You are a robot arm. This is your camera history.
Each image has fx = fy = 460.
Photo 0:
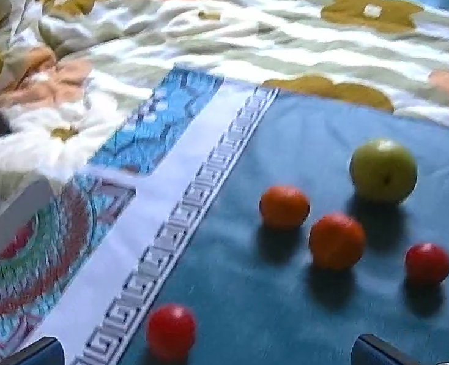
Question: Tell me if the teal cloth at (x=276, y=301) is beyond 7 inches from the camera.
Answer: yes

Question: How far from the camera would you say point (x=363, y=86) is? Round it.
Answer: Close to 34 inches.

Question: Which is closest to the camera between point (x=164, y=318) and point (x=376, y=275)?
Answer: Point (x=164, y=318) is closer to the camera.

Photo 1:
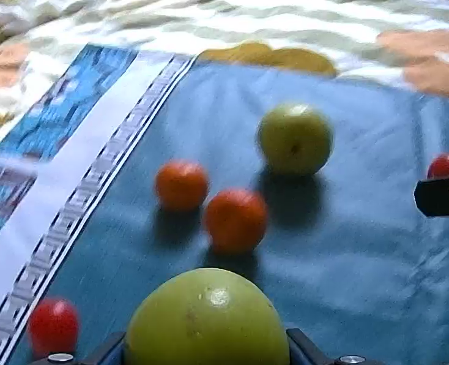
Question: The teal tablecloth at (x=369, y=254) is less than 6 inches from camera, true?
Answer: no

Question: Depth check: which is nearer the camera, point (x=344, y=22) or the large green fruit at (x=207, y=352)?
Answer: The large green fruit at (x=207, y=352) is nearer.

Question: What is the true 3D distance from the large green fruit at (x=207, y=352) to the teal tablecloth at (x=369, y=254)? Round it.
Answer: About 8 inches apart.

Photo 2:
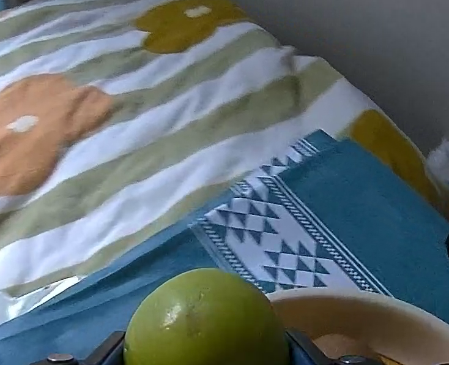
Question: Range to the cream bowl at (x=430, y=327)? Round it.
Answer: Around 8 inches.

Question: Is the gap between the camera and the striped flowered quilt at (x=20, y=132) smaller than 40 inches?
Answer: yes

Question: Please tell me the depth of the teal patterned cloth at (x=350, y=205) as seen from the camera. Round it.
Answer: About 12 inches from the camera.

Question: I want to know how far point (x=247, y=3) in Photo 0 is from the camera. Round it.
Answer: Roughly 48 inches from the viewpoint.

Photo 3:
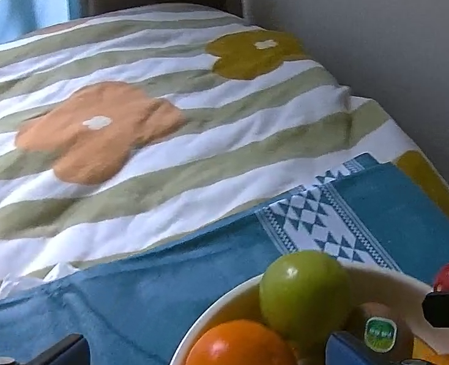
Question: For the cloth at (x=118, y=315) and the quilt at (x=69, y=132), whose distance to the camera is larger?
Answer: My answer is the quilt.

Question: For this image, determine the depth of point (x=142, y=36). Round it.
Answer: Maybe 40 inches.

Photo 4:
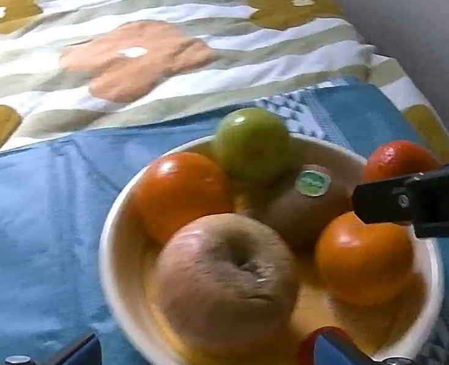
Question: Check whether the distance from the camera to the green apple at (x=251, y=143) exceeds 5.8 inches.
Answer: yes

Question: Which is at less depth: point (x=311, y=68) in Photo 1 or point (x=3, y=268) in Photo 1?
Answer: Point (x=3, y=268) in Photo 1 is closest.

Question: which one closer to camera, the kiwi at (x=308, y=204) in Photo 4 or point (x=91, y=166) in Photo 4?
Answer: The kiwi at (x=308, y=204) in Photo 4 is nearer.

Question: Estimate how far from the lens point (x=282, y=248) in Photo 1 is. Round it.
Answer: Approximately 11 inches.

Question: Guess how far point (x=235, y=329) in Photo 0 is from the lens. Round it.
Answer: I'd estimate 11 inches.

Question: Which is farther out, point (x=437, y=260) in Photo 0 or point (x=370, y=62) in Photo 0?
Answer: Point (x=370, y=62) in Photo 0 is the more distant one.

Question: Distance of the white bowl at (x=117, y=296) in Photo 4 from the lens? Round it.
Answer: That's 9 inches.

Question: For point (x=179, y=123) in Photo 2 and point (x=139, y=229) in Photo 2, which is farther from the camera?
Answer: It's point (x=179, y=123) in Photo 2.

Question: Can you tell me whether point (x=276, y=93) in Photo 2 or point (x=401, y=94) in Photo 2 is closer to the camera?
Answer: The closer one is point (x=276, y=93) in Photo 2.

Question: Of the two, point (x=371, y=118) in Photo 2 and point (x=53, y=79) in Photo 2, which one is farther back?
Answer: Point (x=53, y=79) in Photo 2 is farther.

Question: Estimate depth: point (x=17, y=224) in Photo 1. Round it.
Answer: The camera is 12 inches from point (x=17, y=224) in Photo 1.

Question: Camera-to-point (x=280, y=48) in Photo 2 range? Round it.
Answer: Its depth is about 30 inches.

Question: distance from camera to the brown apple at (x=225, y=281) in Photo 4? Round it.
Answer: The depth is 8 inches.

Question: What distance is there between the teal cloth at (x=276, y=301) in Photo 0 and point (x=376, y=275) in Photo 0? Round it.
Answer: It comes to 3 inches.

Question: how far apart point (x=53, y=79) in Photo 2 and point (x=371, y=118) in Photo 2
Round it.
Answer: They're about 21 inches apart.

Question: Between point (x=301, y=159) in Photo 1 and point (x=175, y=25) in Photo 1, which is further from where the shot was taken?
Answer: Point (x=175, y=25) in Photo 1.

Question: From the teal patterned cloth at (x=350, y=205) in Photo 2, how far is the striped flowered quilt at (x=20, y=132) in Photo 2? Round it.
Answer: My estimate is 22 inches.

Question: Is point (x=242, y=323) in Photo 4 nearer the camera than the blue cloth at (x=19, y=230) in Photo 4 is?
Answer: yes

